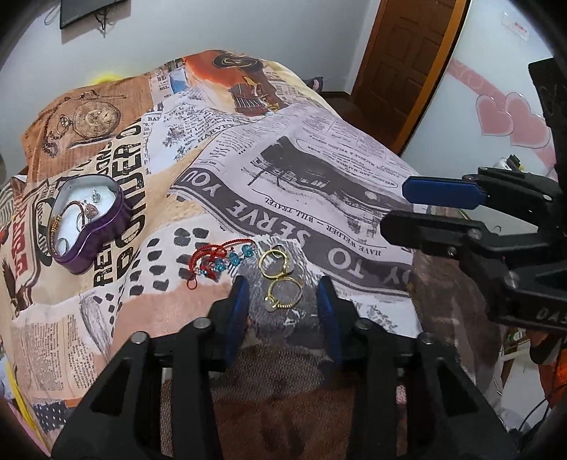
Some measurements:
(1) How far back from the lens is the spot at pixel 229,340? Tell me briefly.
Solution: It's about 7.3 cm away.
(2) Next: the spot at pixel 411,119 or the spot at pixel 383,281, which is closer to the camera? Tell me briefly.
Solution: The spot at pixel 383,281 is nearer.
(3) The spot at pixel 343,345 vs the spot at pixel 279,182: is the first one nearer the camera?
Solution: Yes.
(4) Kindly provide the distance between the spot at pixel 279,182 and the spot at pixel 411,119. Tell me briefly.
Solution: 116.0 cm or so.
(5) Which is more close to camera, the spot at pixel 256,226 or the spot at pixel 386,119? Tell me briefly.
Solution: Should be the spot at pixel 256,226.
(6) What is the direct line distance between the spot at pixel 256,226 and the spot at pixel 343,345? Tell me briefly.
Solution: It's about 10.3 cm.
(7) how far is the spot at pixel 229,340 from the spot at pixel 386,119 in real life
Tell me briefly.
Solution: roughly 204.6 cm
